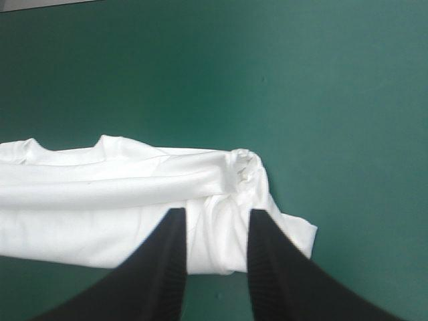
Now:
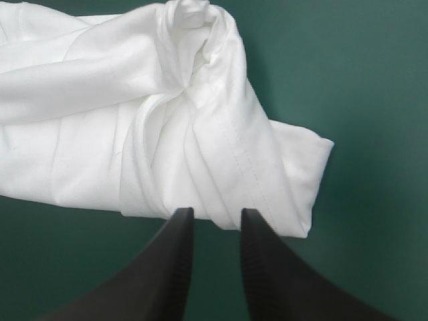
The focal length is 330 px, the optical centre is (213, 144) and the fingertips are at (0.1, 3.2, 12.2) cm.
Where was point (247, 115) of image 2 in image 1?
[270, 209]
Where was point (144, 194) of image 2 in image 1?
[209, 255]
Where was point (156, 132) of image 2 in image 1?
[214, 217]
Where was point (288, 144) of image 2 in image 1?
[292, 227]
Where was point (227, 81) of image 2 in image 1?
[257, 190]
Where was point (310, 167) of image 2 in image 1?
[305, 241]
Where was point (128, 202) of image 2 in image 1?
[196, 262]
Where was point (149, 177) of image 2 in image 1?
[214, 244]
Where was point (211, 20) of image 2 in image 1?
[249, 159]
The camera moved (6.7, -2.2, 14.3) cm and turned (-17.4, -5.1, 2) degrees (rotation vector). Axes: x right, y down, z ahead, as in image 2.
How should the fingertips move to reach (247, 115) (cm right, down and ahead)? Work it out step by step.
Match in image 1: (270, 209)
Lens distortion: small
Corrected for the turn = (270, 209) rotated by (17.4, 5.1, -2) degrees = (301, 105)
Parallax in x = 301 - 247 = 54 px
Pixels from centre = 301 - 213 = 88 px
Depth = (focal length * move right - pixels from centre * move ahead) / parallax = (330 * 6.7 - 88 * 14.3) / 54 = (2211 - 1258.4) / 54 = 952.6 / 54 = 17.6 cm
Right of the camera = (x - centre x) * depth / focal length = (247 - 213) * 17.6 / 330 = 1.8 cm
Down from the camera = (y - centre y) * depth / focal length = (115 - 144) * 17.6 / 330 = -1.5 cm
Offset = (right, down, depth) - fingertips = (1.8, -1.5, 17.6) - (0.1, 3.2, 12.2) = (1.7, -4.7, 5.4) cm
Is that point where the fingertips would close? no
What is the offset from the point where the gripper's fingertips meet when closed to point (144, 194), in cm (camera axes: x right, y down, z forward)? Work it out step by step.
Match in image 1: (209, 255)
Lens distortion: small
Corrected for the turn = (209, 255) rotated by (17.4, 5.1, -2) degrees = (240, 151)
Parallax in x = 240 - 144 = 96 px
Pixels from centre = 240 - 213 = 27 px
Depth = (focal length * move right - pixels from centre * move ahead) / parallax = (330 * 6.7 - 27 * 14.3) / 96 = (2211 - 386.1) / 96 = 1824.9 / 96 = 19.0 cm
Right of the camera = (x - centre x) * depth / focal length = (144 - 213) * 19.0 / 330 = -4.0 cm
Down from the camera = (y - centre y) * depth / focal length = (194 - 144) * 19.0 / 330 = 2.9 cm
Offset = (right, down, depth) - fingertips = (-4.0, 2.9, 19.0) - (0.1, 3.2, 12.2) = (-4.1, -0.3, 6.8) cm
Is that point where the fingertips would close? no
